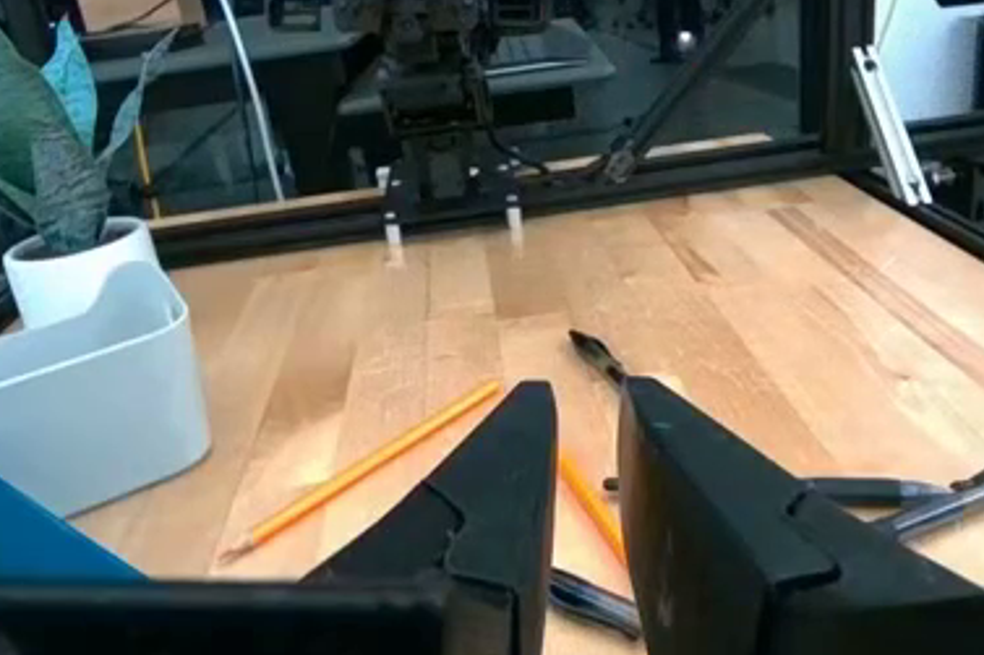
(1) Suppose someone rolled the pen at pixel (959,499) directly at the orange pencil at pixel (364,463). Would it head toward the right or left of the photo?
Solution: left
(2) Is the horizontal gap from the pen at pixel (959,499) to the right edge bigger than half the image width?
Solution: no
